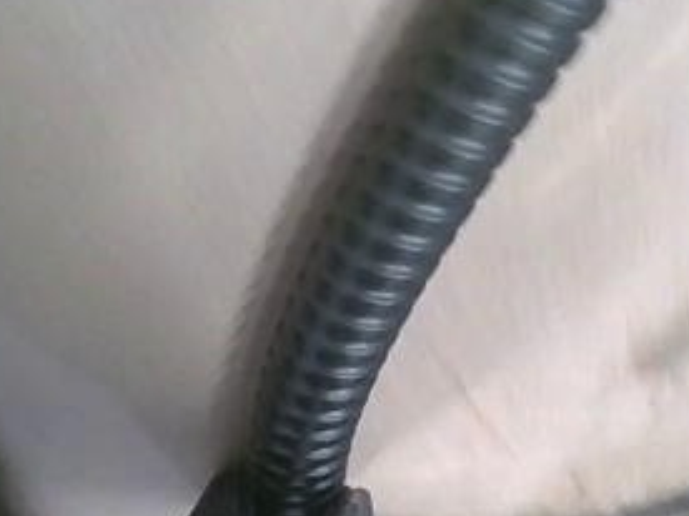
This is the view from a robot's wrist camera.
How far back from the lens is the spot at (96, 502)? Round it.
approximately 5 inches

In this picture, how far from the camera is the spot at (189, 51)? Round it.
approximately 4 inches

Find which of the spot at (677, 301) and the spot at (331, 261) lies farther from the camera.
the spot at (677, 301)

